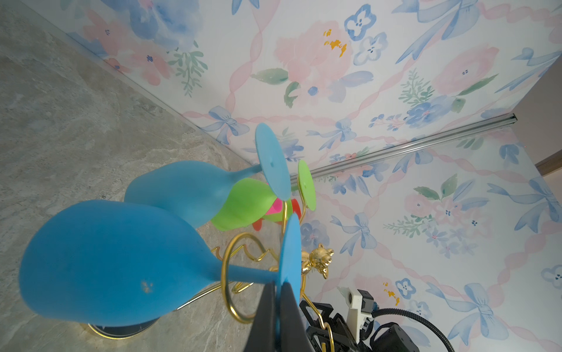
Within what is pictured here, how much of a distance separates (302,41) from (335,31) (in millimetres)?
67

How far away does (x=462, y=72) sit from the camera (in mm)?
536

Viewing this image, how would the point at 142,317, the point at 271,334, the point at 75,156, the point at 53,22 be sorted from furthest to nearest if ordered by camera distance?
1. the point at 53,22
2. the point at 75,156
3. the point at 142,317
4. the point at 271,334

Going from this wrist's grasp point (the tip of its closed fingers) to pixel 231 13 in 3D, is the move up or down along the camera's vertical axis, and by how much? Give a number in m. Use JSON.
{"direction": "up", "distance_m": 0.327}

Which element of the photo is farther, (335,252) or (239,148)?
(335,252)

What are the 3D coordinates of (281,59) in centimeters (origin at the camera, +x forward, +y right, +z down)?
(43.9, 1.1, -25.4)

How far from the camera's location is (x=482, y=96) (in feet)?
2.054

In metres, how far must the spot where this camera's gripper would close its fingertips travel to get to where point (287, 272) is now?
0.011

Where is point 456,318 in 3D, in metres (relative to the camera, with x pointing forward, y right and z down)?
(0.637, 0.583, 0.415)

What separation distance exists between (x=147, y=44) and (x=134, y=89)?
0.091 m

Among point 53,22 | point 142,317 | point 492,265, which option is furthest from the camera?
point 492,265

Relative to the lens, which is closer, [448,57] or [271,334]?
[271,334]

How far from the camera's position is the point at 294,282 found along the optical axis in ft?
0.356

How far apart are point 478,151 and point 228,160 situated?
0.932 m

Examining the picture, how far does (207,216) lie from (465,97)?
83.5 centimetres

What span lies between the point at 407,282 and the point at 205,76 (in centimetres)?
90.0

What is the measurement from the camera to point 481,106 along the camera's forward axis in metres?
0.673

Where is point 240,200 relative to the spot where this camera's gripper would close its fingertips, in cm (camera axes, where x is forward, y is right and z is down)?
(21.6, -5.6, -2.2)

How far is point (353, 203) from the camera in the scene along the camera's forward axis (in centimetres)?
88.5

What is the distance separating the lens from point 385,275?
0.755 meters

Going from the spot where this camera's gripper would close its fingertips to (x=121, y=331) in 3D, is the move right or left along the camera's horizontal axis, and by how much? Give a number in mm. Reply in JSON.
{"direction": "left", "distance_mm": 225}

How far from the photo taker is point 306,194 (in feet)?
0.938

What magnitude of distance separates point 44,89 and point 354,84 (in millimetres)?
610

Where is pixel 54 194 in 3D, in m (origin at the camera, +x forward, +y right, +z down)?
(0.270, -0.305, 0.017)

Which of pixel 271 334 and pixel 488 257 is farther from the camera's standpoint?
pixel 488 257

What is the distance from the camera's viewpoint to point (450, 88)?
584mm

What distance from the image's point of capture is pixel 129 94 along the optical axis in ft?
1.318
